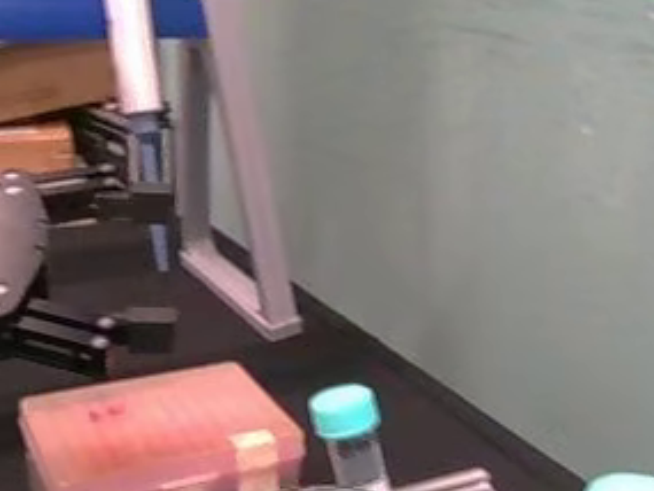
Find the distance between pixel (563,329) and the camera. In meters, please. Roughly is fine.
0.99 m
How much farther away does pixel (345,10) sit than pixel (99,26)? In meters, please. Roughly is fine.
0.72 m
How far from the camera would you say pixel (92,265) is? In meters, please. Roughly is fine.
0.74 m
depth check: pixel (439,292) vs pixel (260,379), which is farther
pixel (439,292)
